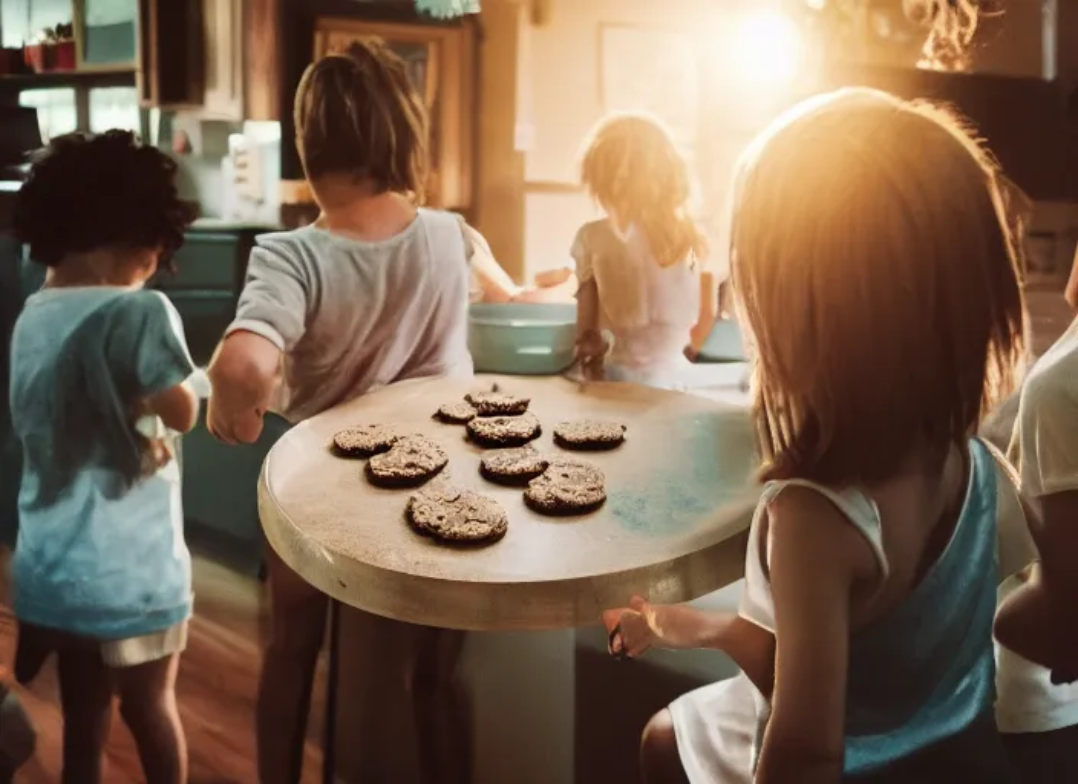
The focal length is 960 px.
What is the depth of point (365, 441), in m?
0.958
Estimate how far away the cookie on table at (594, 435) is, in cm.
100.0
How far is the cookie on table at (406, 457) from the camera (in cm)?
90.2
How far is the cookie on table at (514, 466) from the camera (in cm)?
90.5
